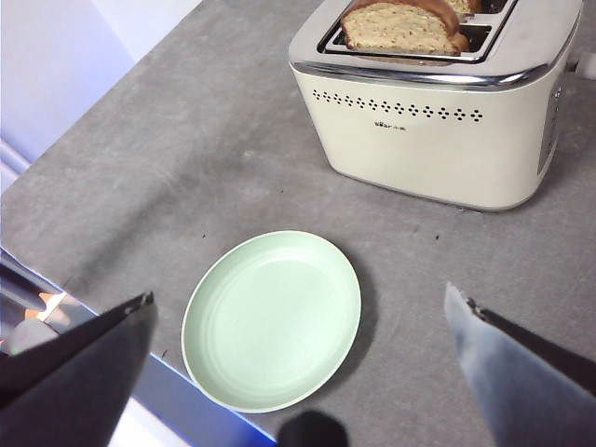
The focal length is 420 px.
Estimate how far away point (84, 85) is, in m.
1.305
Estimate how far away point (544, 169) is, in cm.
42.2
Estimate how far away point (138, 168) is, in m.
0.698
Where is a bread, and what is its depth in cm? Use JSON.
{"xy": [423, 27], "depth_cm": 34.2}
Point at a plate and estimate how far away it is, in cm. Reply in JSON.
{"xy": [272, 317], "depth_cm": 45.3}
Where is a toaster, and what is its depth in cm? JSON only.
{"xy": [456, 129], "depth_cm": 36.4}
